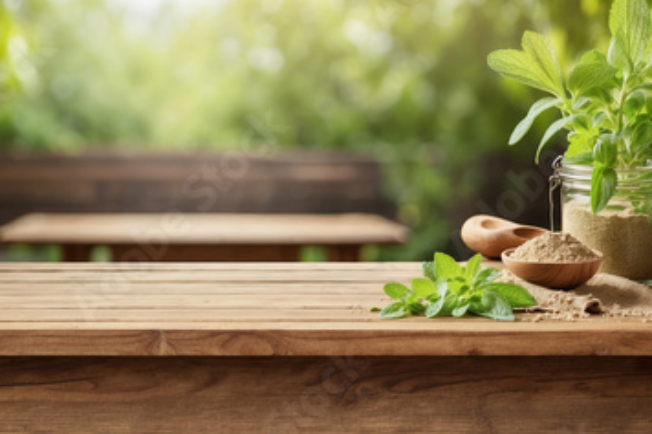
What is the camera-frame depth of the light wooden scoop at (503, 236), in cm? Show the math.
Opposite edges: (469, 217), (540, 234)
Actual size across the line of sight ~ 11.5 cm
Size in the image = sqrt((540 - 469)**2 + (234 - 217)**2) = 73 px
Focal length ~ 850 px
Depth = focal length * actual size / size in the image = 850 * 11.5 / 73 = 133.9 cm
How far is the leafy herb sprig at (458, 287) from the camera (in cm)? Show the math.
Opposite edges: (383, 291), (532, 295)
Actual size across the line of sight ~ 17.0 cm
Size in the image = sqrt((532 - 383)**2 + (295 - 291)**2) = 149 px
Depth = focal length * actual size / size in the image = 850 * 17.0 / 149 = 97.0 cm
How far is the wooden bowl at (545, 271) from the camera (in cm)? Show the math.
Opposite edges: (501, 262), (601, 265)
Actual size across the line of sight ~ 12.3 cm
Size in the image = sqrt((601 - 501)**2 + (265 - 262)**2) = 100 px
Depth = focal length * actual size / size in the image = 850 * 12.3 / 100 = 104.5 cm
